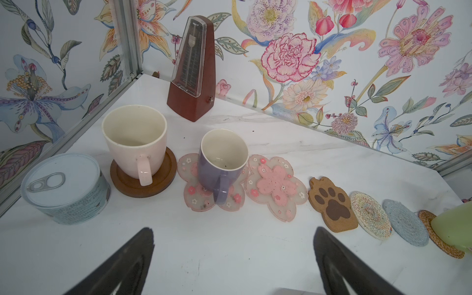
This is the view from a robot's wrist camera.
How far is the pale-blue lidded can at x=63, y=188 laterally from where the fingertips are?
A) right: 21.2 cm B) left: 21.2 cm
B) left: 21.2 cm

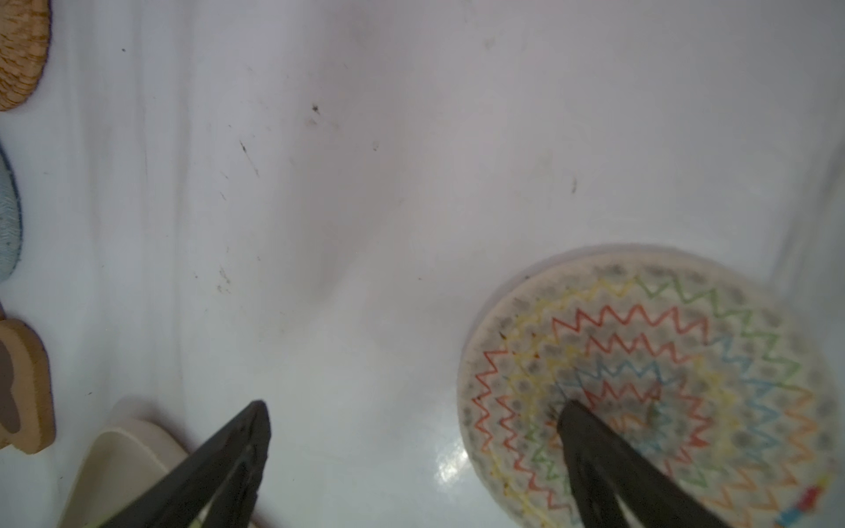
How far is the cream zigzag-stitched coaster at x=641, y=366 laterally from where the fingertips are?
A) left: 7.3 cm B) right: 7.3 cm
B) right: 7.3 cm

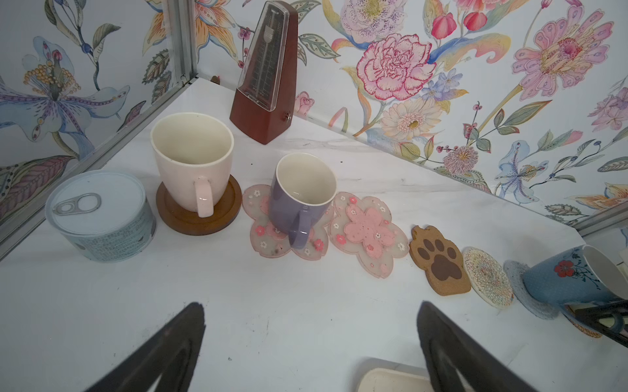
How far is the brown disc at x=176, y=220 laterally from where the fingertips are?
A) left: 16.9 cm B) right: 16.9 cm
A) left: 16.9 cm

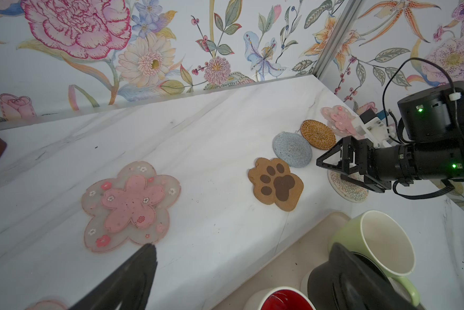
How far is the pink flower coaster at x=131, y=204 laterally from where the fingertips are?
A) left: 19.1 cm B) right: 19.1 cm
A) left: 19.1 cm

